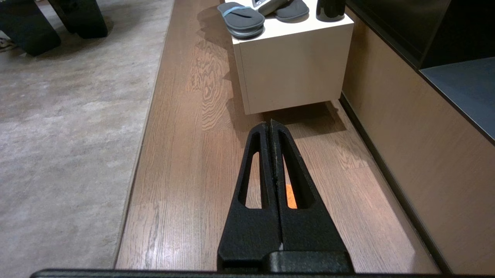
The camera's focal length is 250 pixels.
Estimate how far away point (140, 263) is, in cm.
74.4
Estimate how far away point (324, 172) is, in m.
0.880
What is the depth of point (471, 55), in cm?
63.0
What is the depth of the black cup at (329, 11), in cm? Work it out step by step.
Real size ~ 8.8 cm
Edge pixels: (316, 11), (344, 11)
Size in pixels = 344 - 316 = 28 px
Distance = focal length * real size / size in pixels = 250 * 8.8 / 28 = 78.6 cm
